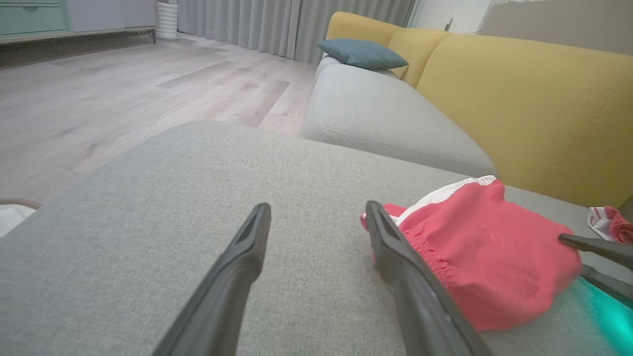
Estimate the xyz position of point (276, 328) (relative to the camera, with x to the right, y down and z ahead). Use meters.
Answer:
(-0.029, 0.100, 0.172)

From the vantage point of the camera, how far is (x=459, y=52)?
1.09 meters

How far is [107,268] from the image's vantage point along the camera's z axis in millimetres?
181

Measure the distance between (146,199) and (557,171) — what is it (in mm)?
842

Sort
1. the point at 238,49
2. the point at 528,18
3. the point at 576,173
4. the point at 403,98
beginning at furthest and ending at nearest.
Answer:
1. the point at 238,49
2. the point at 528,18
3. the point at 403,98
4. the point at 576,173

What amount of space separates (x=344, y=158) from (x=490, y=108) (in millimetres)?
713

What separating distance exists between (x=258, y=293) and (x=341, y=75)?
1.12m

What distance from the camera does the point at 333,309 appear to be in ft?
0.62

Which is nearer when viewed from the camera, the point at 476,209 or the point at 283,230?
the point at 283,230

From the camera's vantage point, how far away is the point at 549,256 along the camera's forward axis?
0.24 meters

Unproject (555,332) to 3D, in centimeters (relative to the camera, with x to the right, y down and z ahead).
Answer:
(21.7, 13.1, 20.6)

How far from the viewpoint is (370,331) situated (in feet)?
0.60

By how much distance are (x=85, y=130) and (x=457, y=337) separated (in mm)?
1352

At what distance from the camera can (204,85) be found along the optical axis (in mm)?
1669

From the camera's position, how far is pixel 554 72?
1.993 ft

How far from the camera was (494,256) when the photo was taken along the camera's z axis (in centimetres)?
21.9

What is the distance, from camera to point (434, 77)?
1.29m

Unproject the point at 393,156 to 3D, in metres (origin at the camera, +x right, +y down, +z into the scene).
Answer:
(0.200, -0.084, 0.630)

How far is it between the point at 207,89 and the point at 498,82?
1625 mm

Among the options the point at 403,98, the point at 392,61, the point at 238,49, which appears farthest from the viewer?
the point at 238,49

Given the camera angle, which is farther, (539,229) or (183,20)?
(183,20)

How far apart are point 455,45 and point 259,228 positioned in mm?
1478

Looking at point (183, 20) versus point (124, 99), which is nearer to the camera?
point (124, 99)
